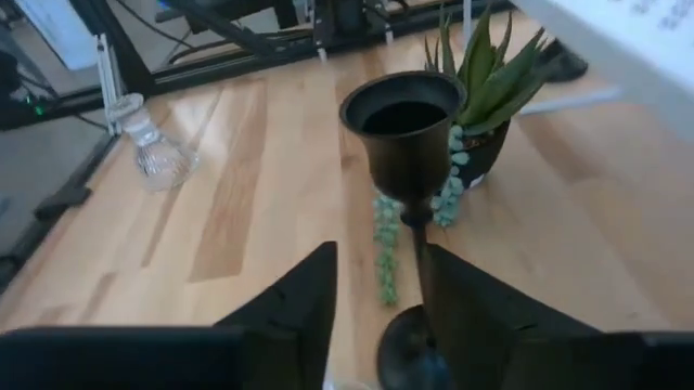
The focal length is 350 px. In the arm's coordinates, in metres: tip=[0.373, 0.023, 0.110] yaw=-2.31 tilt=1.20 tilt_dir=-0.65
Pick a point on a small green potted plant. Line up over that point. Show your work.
Small green potted plant: pixel (502, 80)
Spot straight below the gripper: below the picture
Offset right in the picture ~ 0.079 m
Offset up in the picture ~ 0.136 m
Picture right, in the arm's axes = (cos(yaw), sin(yaw)) = (cos(-2.31), sin(-2.31)) = (-0.674, -0.739)
Picture up, in the arm's axes = (-sin(yaw), cos(yaw)) = (0.739, -0.674)
Move = offset right * picture right + offset up * picture up = 0.079 * (-0.674, -0.739) + 0.136 * (0.739, -0.674) = (0.047, -0.150) m
Target = tip + move = (0.373, 0.023) + (0.047, -0.150) = (0.420, -0.127) m
Length of the move = sqrt(0.047**2 + (-0.150)**2) = 0.157 m
Lined up already (within 0.02 m)? 0.157 >= 0.02, so no
